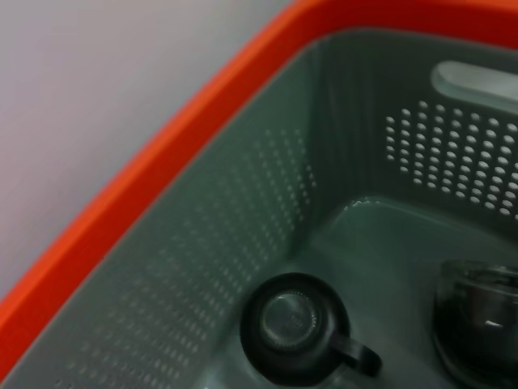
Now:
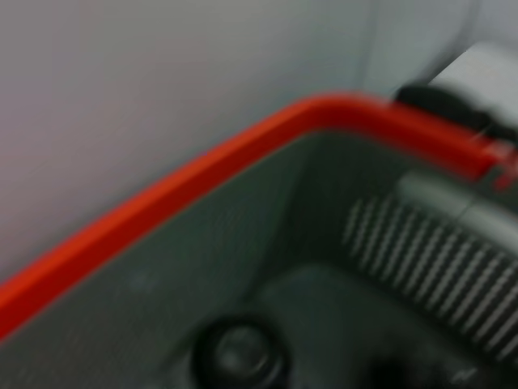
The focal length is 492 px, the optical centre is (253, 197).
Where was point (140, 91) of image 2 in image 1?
[85, 87]
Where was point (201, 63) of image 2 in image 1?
[149, 34]
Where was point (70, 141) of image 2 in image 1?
[24, 164]
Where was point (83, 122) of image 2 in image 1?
[31, 140]
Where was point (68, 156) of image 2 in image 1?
[29, 180]
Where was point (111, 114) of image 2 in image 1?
[60, 122]
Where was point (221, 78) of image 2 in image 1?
[180, 43]
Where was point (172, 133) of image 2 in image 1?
[144, 120]
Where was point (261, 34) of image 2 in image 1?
out of view
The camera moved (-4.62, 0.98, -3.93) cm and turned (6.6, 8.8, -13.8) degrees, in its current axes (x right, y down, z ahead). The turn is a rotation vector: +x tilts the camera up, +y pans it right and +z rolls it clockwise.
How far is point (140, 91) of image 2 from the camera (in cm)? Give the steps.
Match in image 1: (85, 87)
Lens distortion: small
With the camera's turn undone = (85, 87) rotated by (-6.6, -8.8, 13.8) degrees = (28, 93)
Shift in x = 28 - 140 = -112 px
Pixels from centre = 28 - 253 = -225 px
Depth = (focal length * move right - pixels from centre * move ahead) / shift = (492 * (-4.62) - (-225) * (-3.93)) / (-112) = (-2273.04 - 884.25) / (-112) = -3157.29 / (-112) = 28.2 cm
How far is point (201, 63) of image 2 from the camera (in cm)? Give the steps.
Match in image 1: (149, 34)
Lens distortion: small
With the camera's turn undone = (149, 34) rotated by (-6.6, -8.8, 13.8) degrees = (109, 60)
Shift in x = 109 - 201 = -92 px
Pixels from centre = 109 - 253 = -144 px
Depth = (focal length * move right - pixels from centre * move ahead) / shift = (492 * (-4.62) - (-144) * (-3.93)) / (-92) = (-2273.04 - 565.92) / (-92) = -2838.96 / (-92) = 30.9 cm
